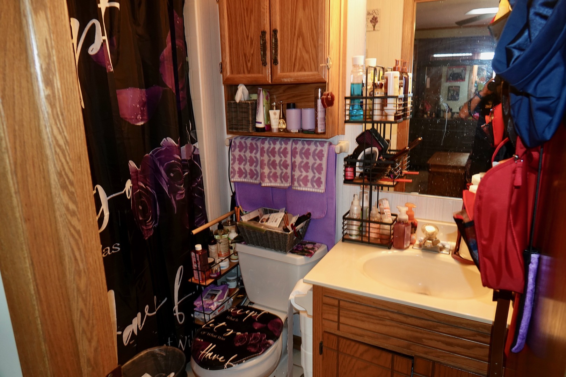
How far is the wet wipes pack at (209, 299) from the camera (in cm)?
198.6
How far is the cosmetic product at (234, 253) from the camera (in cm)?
206.0
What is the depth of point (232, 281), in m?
2.114
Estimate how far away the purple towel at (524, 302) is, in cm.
65.5
